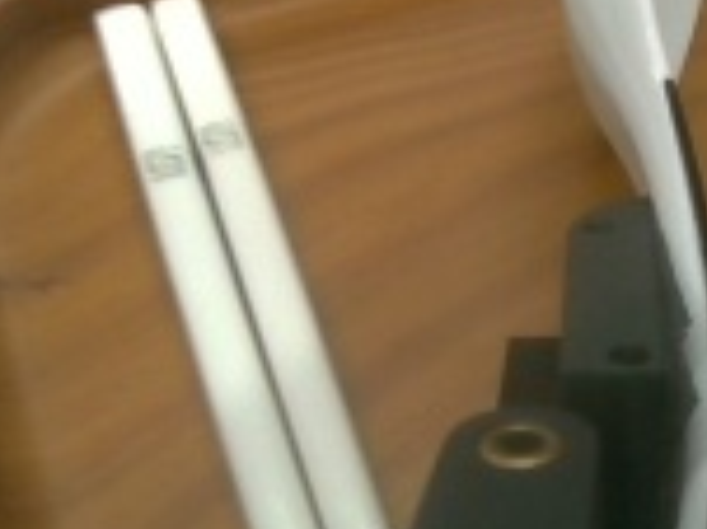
[request] Give the depth of point (124, 273) relative to the camera.
A: 13.9 centimetres
B: 21.0 centimetres
C: 31.8 centimetres
D: 9.2 centimetres
[reply] A
[request] Taking depth into account, what's the distance between point (634, 353) and point (124, 273)?
A: 4.1 centimetres
B: 5.7 centimetres
C: 2.9 centimetres
D: 8.1 centimetres
[reply] D
[request] Camera distance of point (273, 484)?
A: 4.6 centimetres
B: 7.4 centimetres
C: 11.9 centimetres
D: 2.9 centimetres
[reply] C
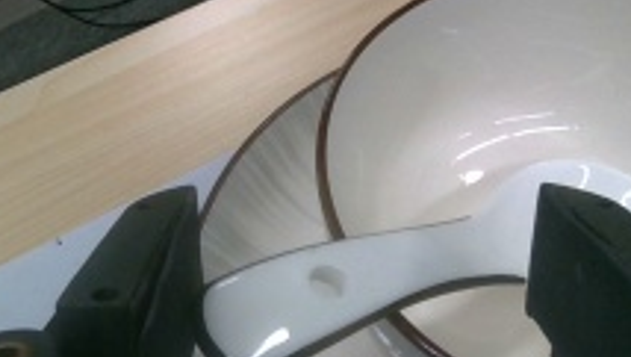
[request] Give the depth of point (473, 63) relative to the camera.
A: 9.2 centimetres
B: 5.2 centimetres
C: 28.2 centimetres
D: 16.1 centimetres
[reply] D
[request] Taking depth into account, what's the distance between point (490, 326) and point (514, 140)?
A: 5.1 centimetres
B: 2.7 centimetres
[reply] A
[request] Camera distance of point (496, 151)?
A: 17.3 centimetres
B: 31.1 centimetres
[reply] A
